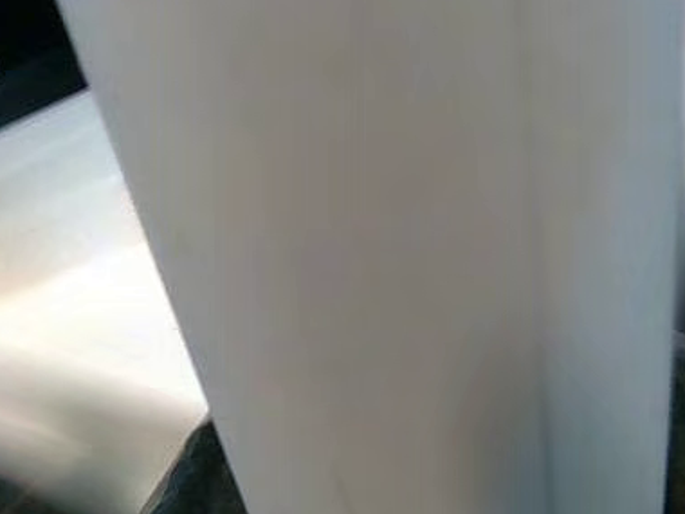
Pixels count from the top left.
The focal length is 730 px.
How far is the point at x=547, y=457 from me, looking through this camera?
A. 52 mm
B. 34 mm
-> A. 52 mm
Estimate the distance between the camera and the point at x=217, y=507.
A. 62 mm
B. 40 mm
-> A. 62 mm
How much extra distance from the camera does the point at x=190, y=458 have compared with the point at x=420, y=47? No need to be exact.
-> 22 mm
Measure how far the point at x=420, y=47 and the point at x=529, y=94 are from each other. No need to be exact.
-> 8 mm
